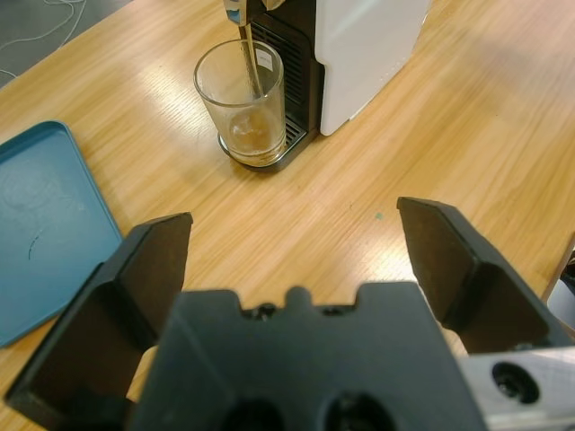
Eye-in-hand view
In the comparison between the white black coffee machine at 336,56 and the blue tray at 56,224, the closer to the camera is the white black coffee machine.
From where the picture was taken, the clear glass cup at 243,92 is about 27.5 cm away.
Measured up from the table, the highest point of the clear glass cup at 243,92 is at 9.9 cm.
